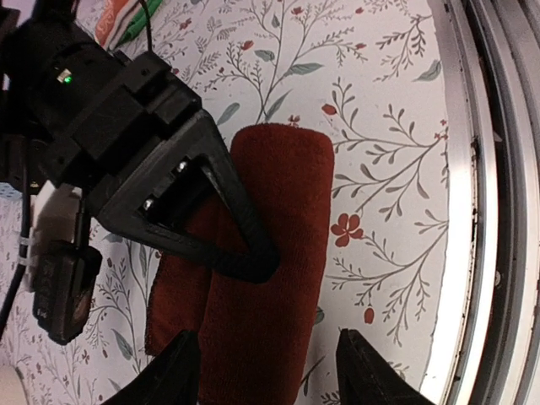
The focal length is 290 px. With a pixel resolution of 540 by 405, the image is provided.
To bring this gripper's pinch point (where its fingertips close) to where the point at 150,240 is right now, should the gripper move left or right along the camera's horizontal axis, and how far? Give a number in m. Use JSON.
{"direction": "left", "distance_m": 0.049}

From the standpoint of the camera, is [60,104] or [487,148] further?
[487,148]

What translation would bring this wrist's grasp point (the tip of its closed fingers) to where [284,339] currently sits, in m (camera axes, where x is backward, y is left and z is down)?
(-0.028, -0.008, 0.013)

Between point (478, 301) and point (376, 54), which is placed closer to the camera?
point (478, 301)

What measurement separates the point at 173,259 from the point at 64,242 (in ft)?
0.234

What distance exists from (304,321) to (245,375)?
1.50 inches

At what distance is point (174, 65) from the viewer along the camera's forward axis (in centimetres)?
26.3

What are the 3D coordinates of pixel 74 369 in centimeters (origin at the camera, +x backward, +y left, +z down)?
(-21.1, 19.6, 17.4)

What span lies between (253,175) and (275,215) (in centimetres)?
2.2

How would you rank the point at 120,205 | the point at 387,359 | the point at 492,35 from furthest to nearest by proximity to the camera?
the point at 492,35, the point at 387,359, the point at 120,205

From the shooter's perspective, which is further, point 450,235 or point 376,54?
point 376,54

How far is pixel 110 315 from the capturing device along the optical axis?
207 mm

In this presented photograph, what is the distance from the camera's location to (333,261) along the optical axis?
15.3 centimetres

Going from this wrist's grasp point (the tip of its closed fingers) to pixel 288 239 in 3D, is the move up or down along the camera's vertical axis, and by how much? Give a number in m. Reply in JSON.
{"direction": "up", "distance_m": 0.033}

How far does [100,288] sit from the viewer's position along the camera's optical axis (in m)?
0.219

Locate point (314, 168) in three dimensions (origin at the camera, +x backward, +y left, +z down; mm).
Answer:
(-136, -22, -14)

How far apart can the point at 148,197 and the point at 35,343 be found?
1.112ft

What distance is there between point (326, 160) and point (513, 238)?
126mm

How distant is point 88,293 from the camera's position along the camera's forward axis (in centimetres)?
12.8

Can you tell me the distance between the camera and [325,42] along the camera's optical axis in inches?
7.77

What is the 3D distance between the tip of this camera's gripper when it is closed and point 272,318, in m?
0.030

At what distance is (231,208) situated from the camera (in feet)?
0.405

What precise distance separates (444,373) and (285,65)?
23.2 cm

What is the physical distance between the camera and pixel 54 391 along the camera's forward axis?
0.716 ft

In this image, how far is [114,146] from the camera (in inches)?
3.60

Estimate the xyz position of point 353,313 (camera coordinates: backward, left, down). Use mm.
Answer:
(-140, -46, 61)

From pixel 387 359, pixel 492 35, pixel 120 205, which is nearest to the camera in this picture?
pixel 120 205
